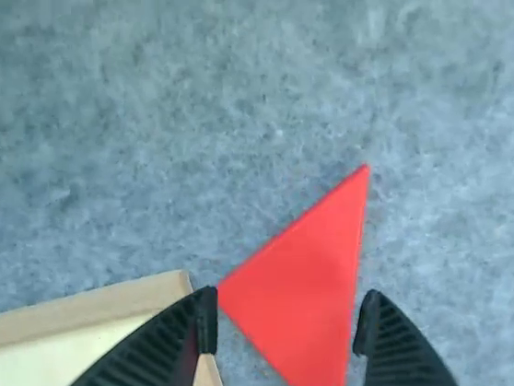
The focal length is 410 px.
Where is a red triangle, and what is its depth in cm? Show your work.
Position in the image: (289, 297)
Endpoints: (218, 286), (353, 301)
Apparent span = √((353 − 218)² + (301 − 286)²) = 136 px
Real span ≈ 4.7 cm
Depth = focal length × real span ÷ apparent span = 410 × 4.7 ÷ 136 = 14.2 cm
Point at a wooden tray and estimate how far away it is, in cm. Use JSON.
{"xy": [6, 363], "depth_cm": 16.8}
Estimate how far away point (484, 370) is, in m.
0.14
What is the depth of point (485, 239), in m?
0.14
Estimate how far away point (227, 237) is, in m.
0.15
